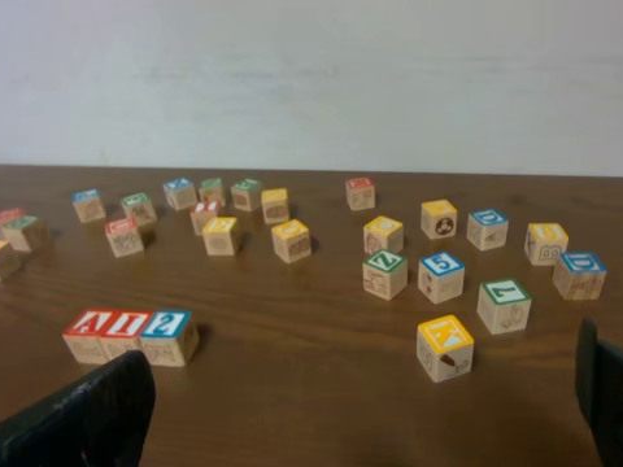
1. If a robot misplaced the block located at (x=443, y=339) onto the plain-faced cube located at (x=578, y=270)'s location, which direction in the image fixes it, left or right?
left
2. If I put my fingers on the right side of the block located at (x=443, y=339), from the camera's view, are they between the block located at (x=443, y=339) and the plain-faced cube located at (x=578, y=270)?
yes
